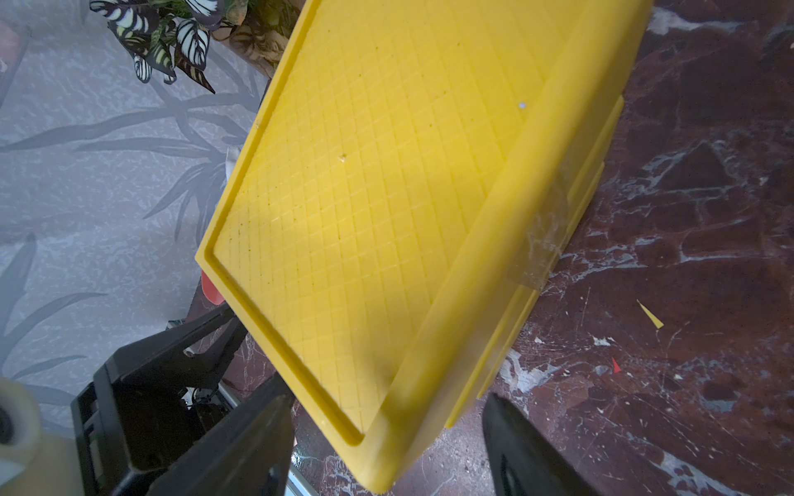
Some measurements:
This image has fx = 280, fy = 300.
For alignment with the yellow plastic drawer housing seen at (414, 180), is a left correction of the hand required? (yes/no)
no

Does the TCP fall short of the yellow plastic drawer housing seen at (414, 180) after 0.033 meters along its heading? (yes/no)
yes

